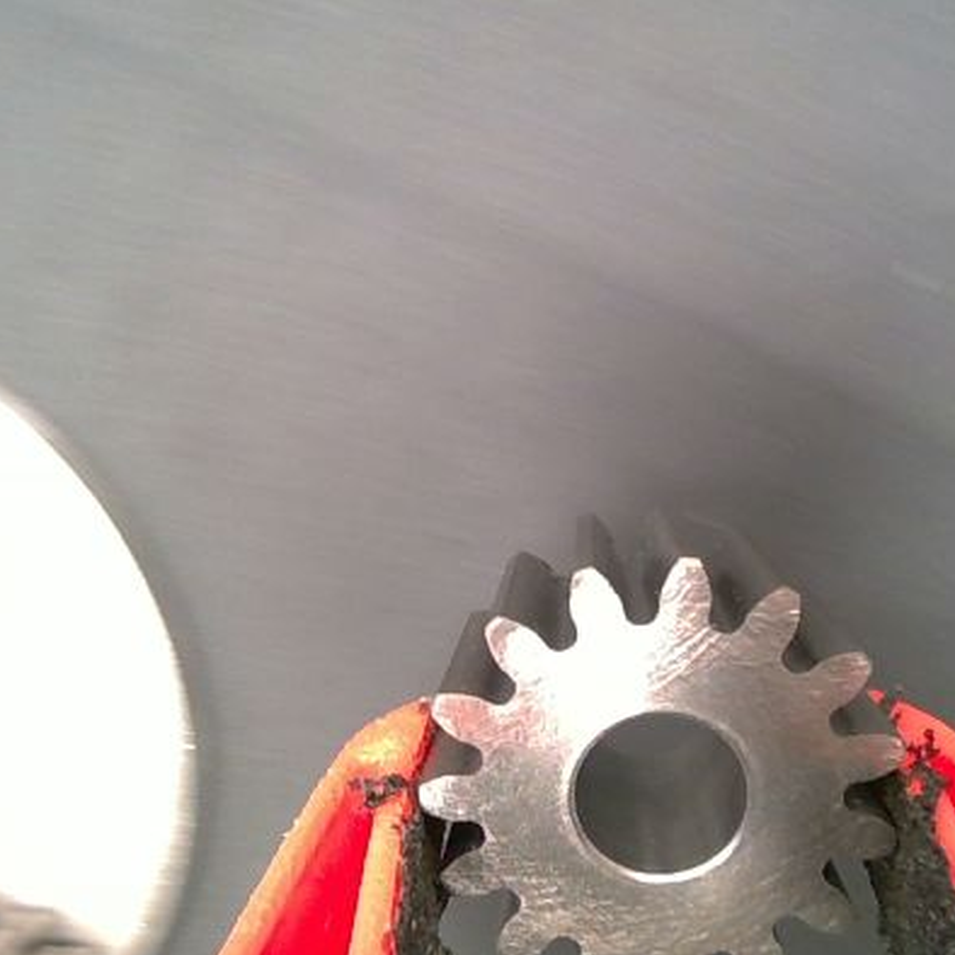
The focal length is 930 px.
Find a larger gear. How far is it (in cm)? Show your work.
Location: (636, 907)
Endpoints: (569, 937), (767, 589)
Span in the image = √((767 - 569)² + (937 - 589)²) = 400 px
True span ≈ 3.4 cm
Distance = focal length · true span / span in the image = 930 · 3.4 / 400 = 7.9 cm
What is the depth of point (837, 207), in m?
0.136
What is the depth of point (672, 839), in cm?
8.3
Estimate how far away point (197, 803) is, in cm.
14.3
